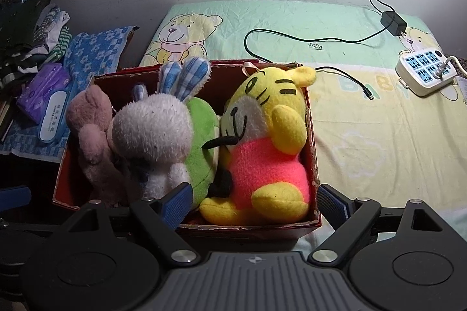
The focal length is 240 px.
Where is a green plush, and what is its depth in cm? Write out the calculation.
Pixel: (201, 162)
Opposite edges: (200, 202), (203, 100)
Size in pixels = √((203 − 200)² + (202 − 100)²) = 102 px
Real size ≈ 11.3 cm
Distance = focal length × real size ÷ size in pixels = 240 × 11.3 ÷ 102 = 26.6 cm
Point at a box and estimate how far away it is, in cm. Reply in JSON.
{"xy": [72, 192], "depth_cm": 22.5}
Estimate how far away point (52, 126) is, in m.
0.407
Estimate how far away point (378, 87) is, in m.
0.433
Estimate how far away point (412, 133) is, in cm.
37.9
